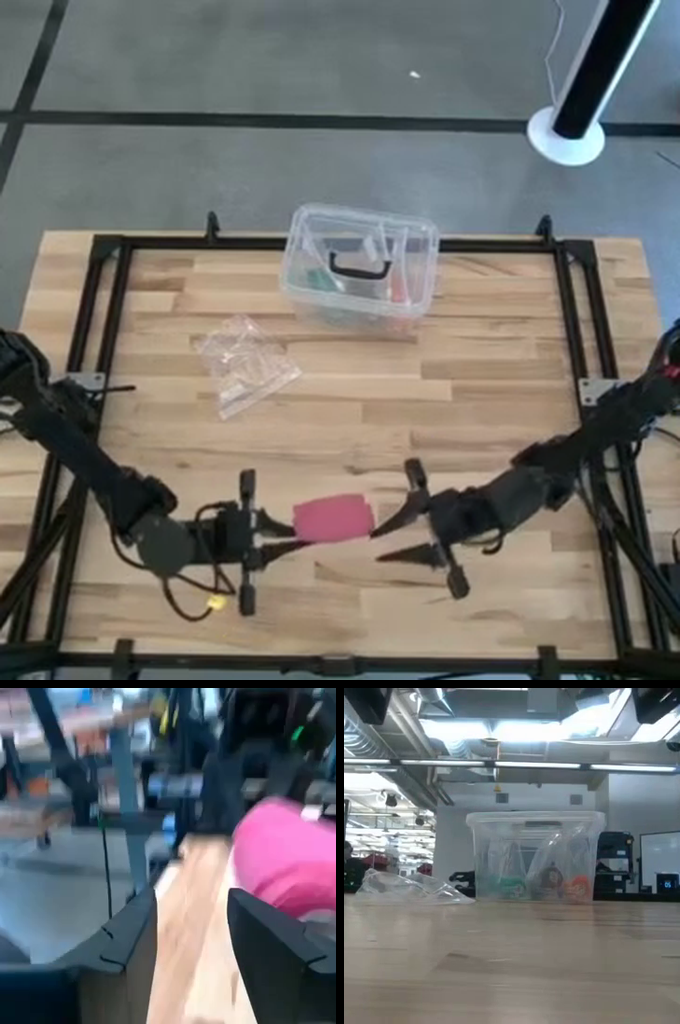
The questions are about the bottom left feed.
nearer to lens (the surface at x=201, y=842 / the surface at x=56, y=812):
the surface at x=201, y=842
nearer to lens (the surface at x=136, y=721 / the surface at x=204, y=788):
the surface at x=204, y=788
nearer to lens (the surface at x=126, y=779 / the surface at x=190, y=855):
the surface at x=190, y=855
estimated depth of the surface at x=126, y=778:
1.37 m
